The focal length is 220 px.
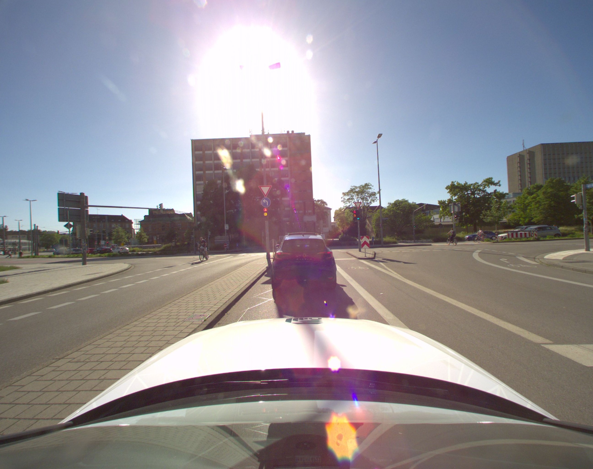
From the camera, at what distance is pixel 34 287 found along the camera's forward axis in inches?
334

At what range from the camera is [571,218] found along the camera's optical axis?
4428cm

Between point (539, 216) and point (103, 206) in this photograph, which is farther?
point (539, 216)

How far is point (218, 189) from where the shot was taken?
1969 inches

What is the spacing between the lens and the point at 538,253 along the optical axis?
12108mm

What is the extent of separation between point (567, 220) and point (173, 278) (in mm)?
71445

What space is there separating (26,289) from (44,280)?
3.31 meters

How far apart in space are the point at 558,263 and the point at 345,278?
30.3 ft

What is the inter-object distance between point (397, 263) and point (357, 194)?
2299 inches

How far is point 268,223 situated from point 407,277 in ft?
153

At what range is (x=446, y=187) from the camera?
47.8 meters

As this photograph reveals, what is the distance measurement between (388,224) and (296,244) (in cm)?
4228

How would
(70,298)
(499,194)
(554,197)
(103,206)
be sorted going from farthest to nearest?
(554,197) > (499,194) > (103,206) > (70,298)

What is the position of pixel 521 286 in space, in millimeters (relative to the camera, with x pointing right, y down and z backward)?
(6024, 1429, -6052)

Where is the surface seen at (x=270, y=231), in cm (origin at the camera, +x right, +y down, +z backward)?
(-741, -38, -5362)

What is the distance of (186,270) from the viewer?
1126cm

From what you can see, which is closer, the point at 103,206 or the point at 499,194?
the point at 103,206

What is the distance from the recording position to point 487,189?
45393 mm

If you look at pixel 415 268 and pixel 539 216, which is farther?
pixel 539 216

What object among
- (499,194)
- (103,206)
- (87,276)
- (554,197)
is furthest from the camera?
(554,197)

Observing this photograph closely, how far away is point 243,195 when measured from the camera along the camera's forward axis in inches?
1993

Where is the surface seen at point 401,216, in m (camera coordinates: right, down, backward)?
(18.54, -3.12, -40.92)

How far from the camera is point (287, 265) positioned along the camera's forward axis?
5781mm
